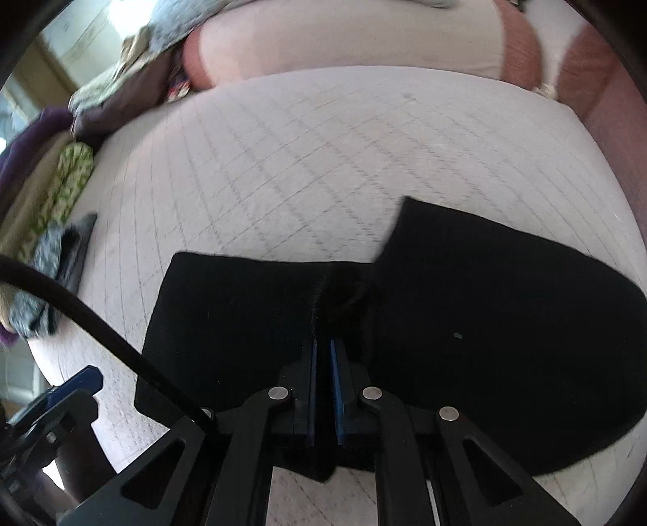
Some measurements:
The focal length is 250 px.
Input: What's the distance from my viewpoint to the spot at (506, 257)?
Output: 130 mm
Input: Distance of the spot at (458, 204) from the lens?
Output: 172 mm
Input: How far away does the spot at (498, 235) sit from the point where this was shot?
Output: 135 mm
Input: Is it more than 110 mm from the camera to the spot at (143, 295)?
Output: yes
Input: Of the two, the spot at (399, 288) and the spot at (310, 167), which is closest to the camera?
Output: the spot at (399, 288)
